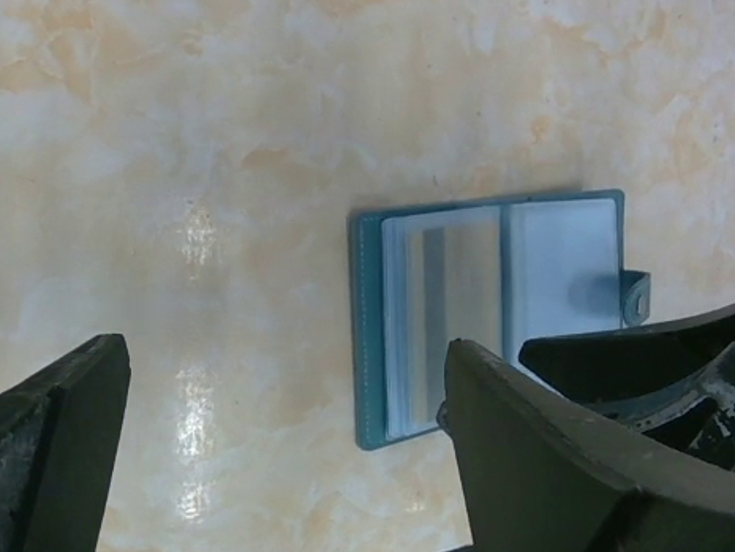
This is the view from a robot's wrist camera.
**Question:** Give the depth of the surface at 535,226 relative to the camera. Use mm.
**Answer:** 336

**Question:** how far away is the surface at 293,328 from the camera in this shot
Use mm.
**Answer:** 275

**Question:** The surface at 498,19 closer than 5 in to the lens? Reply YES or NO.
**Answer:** NO.

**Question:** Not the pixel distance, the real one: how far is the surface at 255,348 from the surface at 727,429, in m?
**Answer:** 0.159

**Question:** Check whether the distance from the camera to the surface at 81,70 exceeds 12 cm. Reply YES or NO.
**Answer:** YES.

